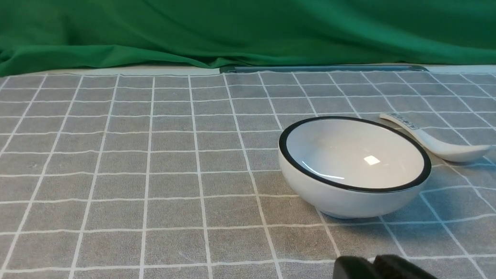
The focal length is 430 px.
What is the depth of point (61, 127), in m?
0.475
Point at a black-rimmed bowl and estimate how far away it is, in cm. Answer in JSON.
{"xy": [355, 165], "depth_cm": 37.1}
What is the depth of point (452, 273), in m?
0.309
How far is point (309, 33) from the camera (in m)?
0.604
